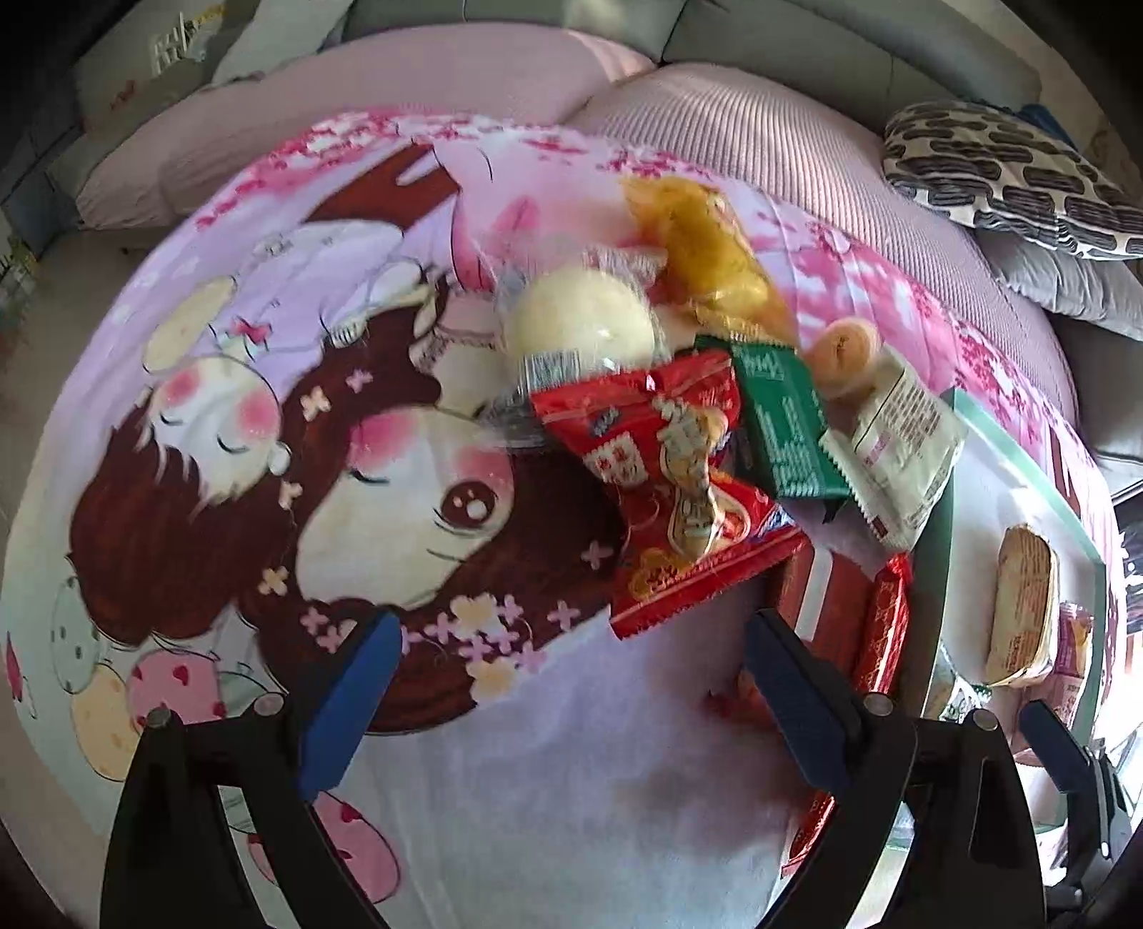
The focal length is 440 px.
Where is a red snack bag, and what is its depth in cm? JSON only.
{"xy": [649, 434], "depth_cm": 13.0}
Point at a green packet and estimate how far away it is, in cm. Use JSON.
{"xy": [784, 417], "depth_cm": 15.3}
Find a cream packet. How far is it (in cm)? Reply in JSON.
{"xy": [906, 443], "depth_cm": 14.3}
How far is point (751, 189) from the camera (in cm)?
25.7
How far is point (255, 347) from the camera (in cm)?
15.9
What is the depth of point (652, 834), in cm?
11.9
